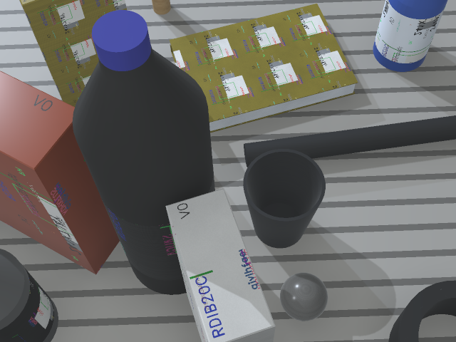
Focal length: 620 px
is the ball thinner than 0.02 m across
(yes/no)
no
What does the cup measure across? [meters]
0.069
Estimate how far the cup at (283, 195) lies from the bottle at (143, 144) in the physical scene. [meters]
0.267
Which is nearest the camera out of the book and the bottle at (143, 144)?
bottle
